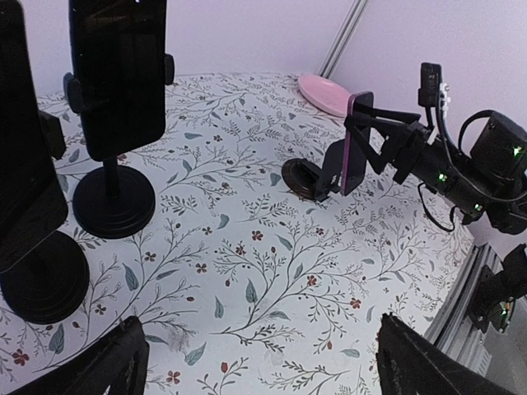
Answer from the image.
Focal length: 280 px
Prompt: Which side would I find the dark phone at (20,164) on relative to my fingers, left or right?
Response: left

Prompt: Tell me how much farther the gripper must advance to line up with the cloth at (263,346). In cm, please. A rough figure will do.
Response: 12

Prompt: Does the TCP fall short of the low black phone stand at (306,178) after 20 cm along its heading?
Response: yes

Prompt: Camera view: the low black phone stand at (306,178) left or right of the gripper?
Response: right

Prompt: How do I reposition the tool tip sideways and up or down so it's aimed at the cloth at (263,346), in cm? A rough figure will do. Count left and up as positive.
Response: (0, -19)

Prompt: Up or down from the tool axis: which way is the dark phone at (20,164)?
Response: up

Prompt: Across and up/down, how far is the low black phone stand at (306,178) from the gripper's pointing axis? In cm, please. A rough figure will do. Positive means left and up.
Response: (-8, -9)

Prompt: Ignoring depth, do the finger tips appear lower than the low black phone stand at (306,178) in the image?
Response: yes

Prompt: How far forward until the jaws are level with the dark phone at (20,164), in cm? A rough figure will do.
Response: 5

